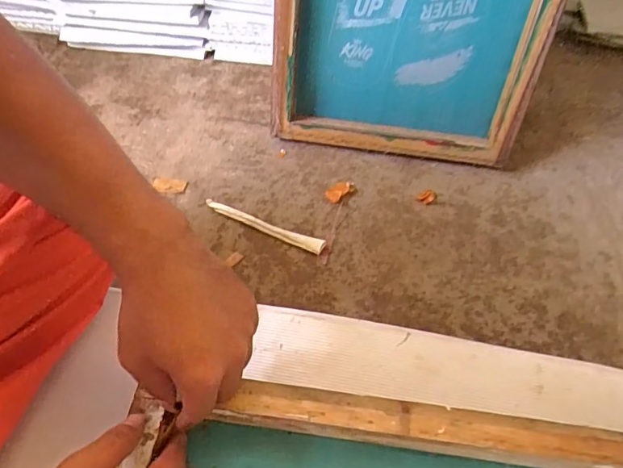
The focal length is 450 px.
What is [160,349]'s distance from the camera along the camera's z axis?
293 mm

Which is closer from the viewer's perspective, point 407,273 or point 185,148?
point 407,273

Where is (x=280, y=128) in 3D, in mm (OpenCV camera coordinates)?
(-46, -157, 675)

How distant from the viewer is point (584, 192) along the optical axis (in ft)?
2.106

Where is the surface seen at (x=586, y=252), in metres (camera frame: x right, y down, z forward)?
(0.349, 0.023, 0.576)

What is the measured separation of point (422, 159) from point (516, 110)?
0.138 m

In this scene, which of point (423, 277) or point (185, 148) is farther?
point (185, 148)

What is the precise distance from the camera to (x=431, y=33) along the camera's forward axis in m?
0.597

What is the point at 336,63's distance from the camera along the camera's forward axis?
2.130ft

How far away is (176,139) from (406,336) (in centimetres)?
45.9

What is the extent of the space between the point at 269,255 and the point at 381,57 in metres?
0.314

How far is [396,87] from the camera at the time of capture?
64.4 centimetres

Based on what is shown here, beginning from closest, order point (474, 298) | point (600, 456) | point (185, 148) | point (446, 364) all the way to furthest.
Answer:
1. point (600, 456)
2. point (446, 364)
3. point (474, 298)
4. point (185, 148)

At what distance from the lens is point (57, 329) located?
39.6 centimetres

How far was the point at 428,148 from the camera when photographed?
657 millimetres

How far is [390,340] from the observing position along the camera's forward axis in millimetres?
436

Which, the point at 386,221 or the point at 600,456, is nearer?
the point at 600,456

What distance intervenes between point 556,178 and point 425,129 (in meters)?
0.203

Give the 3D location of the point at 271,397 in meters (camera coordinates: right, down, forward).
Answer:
(-0.032, 0.133, 0.368)

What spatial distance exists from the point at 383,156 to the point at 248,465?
46.0cm

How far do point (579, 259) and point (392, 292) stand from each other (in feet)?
0.800

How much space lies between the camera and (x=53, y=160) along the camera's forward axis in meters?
0.283

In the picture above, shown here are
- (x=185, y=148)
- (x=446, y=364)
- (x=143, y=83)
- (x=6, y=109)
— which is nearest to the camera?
(x=6, y=109)
